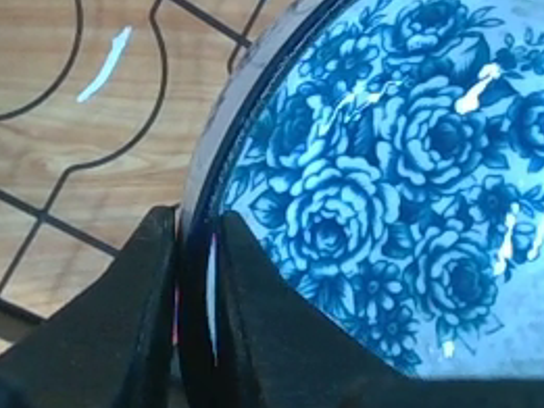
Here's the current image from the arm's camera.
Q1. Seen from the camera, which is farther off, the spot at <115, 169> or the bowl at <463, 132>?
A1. spot at <115, 169>

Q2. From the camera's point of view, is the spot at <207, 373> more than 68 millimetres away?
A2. Yes

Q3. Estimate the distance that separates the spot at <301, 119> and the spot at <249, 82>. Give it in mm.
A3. 46

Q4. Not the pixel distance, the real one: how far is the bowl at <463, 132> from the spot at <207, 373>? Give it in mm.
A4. 88

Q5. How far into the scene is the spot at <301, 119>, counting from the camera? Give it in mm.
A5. 173

